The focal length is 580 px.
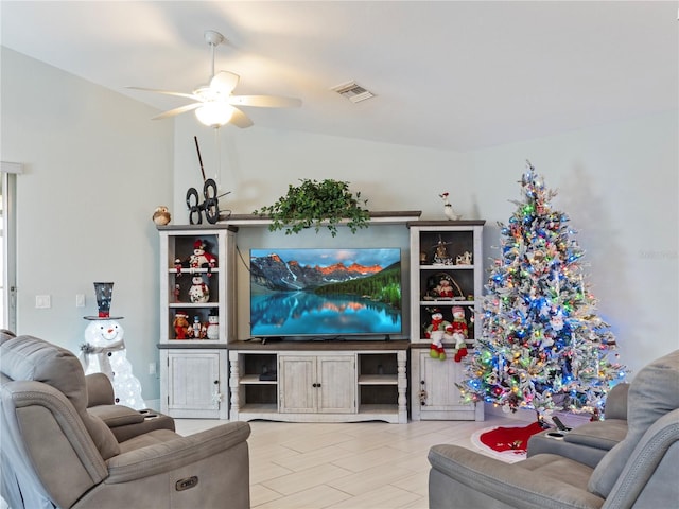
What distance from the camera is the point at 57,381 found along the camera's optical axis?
2.18 meters

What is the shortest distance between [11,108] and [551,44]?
4275 millimetres

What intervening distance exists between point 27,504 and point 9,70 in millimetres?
3861

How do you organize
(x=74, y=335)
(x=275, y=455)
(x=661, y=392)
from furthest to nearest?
(x=74, y=335) → (x=275, y=455) → (x=661, y=392)

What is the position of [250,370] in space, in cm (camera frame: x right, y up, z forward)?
(-86, -113, 561)

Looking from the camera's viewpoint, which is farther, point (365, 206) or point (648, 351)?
point (365, 206)

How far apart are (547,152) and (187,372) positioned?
3772 mm

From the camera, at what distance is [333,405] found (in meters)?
5.10

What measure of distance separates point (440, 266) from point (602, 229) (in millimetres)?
1364

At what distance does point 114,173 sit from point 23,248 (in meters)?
1.06

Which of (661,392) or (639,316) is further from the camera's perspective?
(639,316)

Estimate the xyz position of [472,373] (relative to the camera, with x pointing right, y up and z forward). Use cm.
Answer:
(104, -93, 450)

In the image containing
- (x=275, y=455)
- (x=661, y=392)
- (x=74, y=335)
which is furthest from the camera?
(x=74, y=335)

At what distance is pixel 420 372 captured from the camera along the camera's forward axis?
5.12 m

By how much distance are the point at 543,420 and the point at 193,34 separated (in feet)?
12.3

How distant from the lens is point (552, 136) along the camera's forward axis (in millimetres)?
4949

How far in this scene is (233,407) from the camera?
17.1ft

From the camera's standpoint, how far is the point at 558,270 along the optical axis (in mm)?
4223

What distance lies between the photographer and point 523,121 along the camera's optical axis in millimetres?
4656

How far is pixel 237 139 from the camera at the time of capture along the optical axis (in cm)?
580

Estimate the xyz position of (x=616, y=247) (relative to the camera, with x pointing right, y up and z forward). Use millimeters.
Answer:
(2181, 54, 4531)

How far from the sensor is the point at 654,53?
3309mm

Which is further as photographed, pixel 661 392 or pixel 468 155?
pixel 468 155
